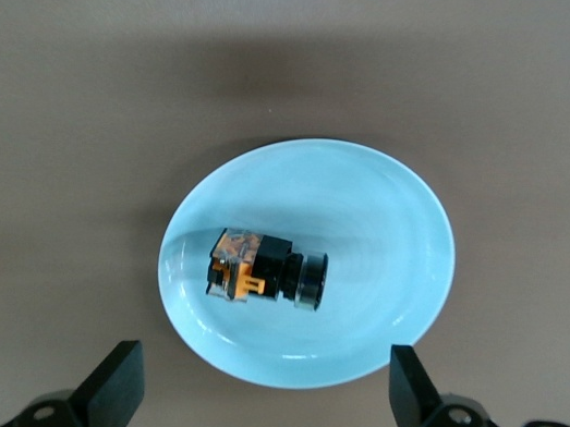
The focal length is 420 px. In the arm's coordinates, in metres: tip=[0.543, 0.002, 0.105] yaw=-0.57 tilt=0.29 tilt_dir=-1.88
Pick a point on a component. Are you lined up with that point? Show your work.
Component: at (253, 264)
Spot straight below the gripper: (265, 246)
Offset right in the picture ≈ -0.008 m
Offset up in the picture ≈ -0.005 m
Picture right, in the arm's axes = (cos(yaw), sin(yaw)) = (cos(-0.57), sin(-0.57)) = (0.842, -0.540)
Picture up, in the arm's axes = (-sin(yaw), cos(yaw)) = (0.540, 0.842)
Move = offset right × picture right + offset up × picture up = -0.008 × (0.842, -0.540) + (-0.005) × (0.540, 0.842) = (-0.009, 0.000) m
New position = tip + move = (0.543, 0.002) + (-0.009, 0.000) = (0.534, 0.002) m
Distance to move = √((-0.009)² + 0.000²) = 0.009 m
Lined up (within 0.02 m)? 0.009 < 0.02, so yes
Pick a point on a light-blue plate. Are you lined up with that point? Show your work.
Light-blue plate: at (337, 198)
Spot straight below the gripper: (265, 246)
Offset right in the picture ≈ 0.045 m
Offset up in the picture ≈ 0.019 m
Picture right, in the arm's axes = (cos(yaw), sin(yaw)) = (cos(-0.57), sin(-0.57)) = (0.842, -0.540)
Picture up, in the arm's axes = (-sin(yaw), cos(yaw)) = (0.540, 0.842)
Move = offset right × picture right + offset up × picture up = 0.045 × (0.842, -0.540) + 0.019 × (0.540, 0.842) = (0.048, -0.008) m
New position = tip + move = (0.543, 0.002) + (0.048, -0.008) = (0.591, -0.006) m
Distance to move = √(0.048² + (-0.008)²) = 0.049 m
Lined up (within 0.02 m)? 0.049 ≥ 0.02, so no
